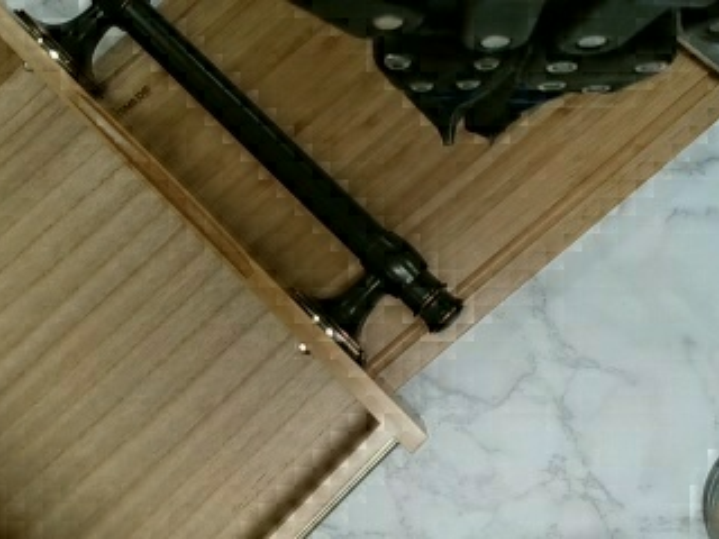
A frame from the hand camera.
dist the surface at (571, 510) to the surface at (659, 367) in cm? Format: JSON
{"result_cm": 10.3}
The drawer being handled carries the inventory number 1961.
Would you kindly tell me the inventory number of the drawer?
1961
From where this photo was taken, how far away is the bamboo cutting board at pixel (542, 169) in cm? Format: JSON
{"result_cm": 43.3}
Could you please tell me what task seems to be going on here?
It looks like a drawer is being opened or closed by its handle.
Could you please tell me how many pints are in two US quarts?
There are four pints in two US quarts.
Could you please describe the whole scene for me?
A light wooden drawer with a dark bar handle on its front edge lies across the left of the view, above a flat wooden board. The board rests on a white marble-patterned surface with grey veins. At the top there is a dark object with rows of light, round spots.
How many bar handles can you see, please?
One
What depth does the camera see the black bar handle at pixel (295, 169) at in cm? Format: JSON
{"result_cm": 38.2}
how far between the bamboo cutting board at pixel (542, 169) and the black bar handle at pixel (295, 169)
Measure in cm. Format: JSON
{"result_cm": 15.7}
